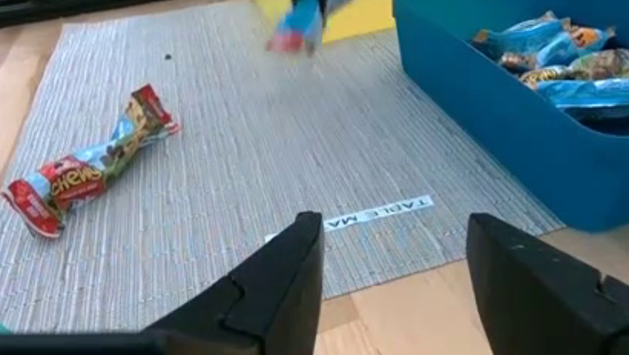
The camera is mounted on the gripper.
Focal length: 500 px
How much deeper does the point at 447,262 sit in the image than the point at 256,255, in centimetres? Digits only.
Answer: 17.2
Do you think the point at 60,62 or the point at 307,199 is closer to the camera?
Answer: point at 307,199
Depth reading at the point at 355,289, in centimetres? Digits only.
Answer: 24.7
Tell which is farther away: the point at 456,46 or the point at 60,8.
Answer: point at 60,8
